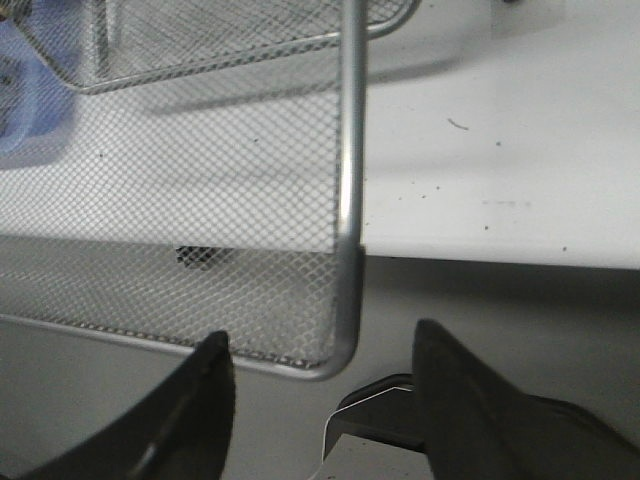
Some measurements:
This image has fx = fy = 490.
Operator: depth check: the spot at (168, 319) beyond the spot at (337, 390)? True or false?
Robot: False.
Operator: Can you tell how far the spot at (159, 174) is from the camera in inches? A rough figure will do.
Robot: About 13 inches.
Operator: how far away is the spot at (268, 463) from the camera in this shot
Use inches. A rough figure will do.
Robot: About 45 inches.
Operator: distance from camera to the spot at (451, 130) in inches? A rough figure will do.
Robot: About 9 inches.
